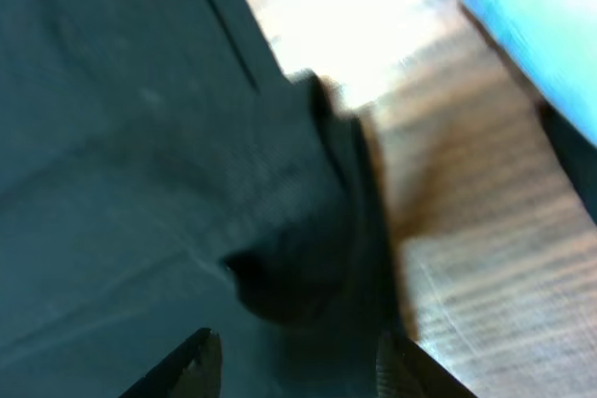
1. How much more forward travel do the fingers need to be level with the light blue garment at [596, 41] (centimeters)?
approx. 2.3 centimetres
2. Give me the side offset to the light blue garment, measured from the fingertips. [centimeters]
right by 6.7 centimetres
